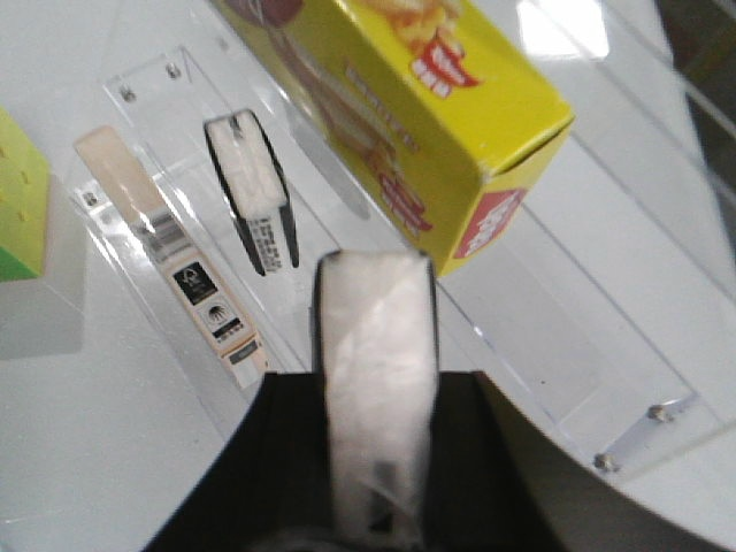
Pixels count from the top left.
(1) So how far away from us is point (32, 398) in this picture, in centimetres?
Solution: about 35.4 centimeters
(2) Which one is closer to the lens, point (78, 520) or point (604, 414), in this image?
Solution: point (78, 520)
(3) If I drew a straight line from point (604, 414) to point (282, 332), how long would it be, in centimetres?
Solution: about 22.2 centimeters
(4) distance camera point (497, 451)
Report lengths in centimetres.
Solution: about 8.9 centimeters
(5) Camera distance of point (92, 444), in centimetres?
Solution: about 34.7 centimeters
